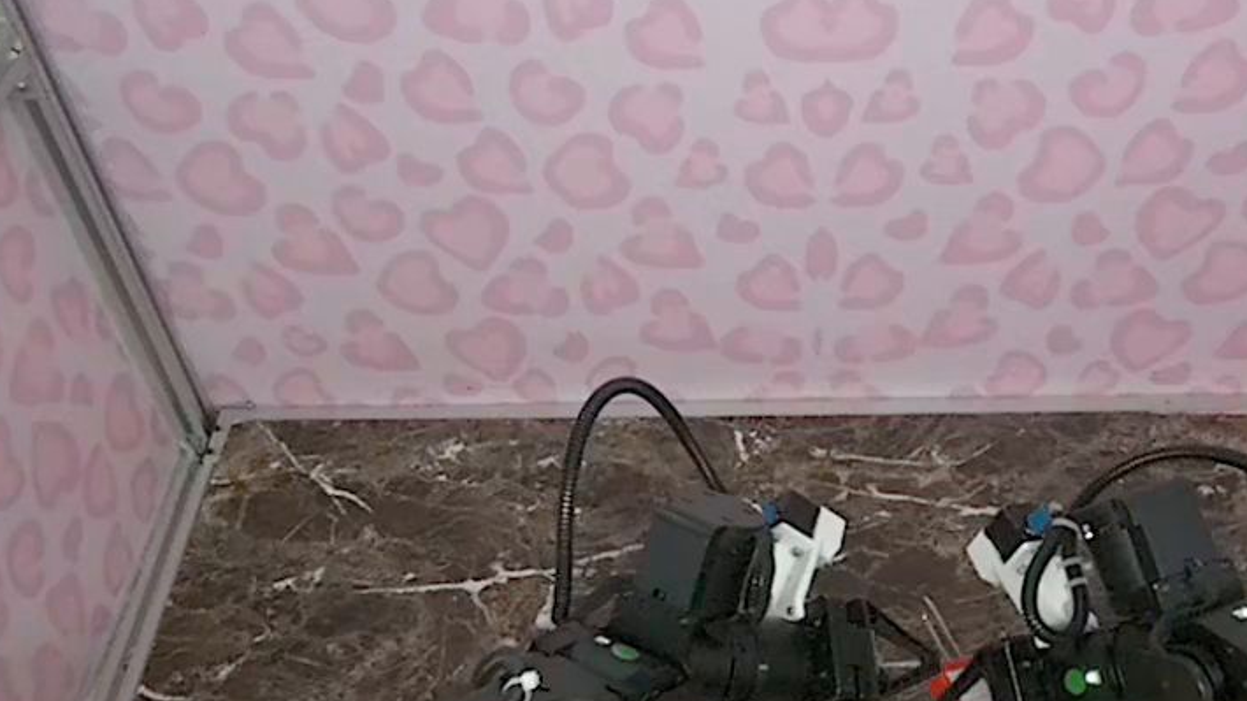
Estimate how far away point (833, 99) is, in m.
1.031
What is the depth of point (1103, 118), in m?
1.040
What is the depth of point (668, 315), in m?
1.190
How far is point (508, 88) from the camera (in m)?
1.017
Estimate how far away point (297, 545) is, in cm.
114.0
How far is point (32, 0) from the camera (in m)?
0.949
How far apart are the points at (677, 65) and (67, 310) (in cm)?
53.5
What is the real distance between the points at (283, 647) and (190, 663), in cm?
7.5
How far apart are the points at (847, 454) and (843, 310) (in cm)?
13.0
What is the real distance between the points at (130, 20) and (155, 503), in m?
0.449
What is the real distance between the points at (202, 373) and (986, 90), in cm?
75.7
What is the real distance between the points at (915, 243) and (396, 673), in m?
0.564
